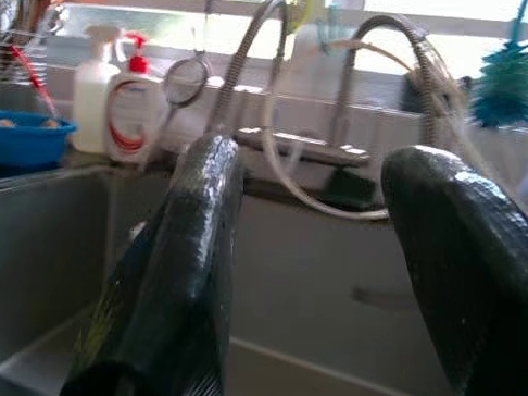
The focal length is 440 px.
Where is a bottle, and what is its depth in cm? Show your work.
Location: (138, 106)
Edges: (127, 162), (145, 57)
Apparent size = √((145 − 127)² + (162 − 57)²) = 107 px
True size ≈ 15.7 cm
Distance from the camera = focal length × true size / apparent size = 440 × 15.7 / 107 = 64.6 cm
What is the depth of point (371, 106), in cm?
62.0
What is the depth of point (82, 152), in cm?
66.2
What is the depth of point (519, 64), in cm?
39.8
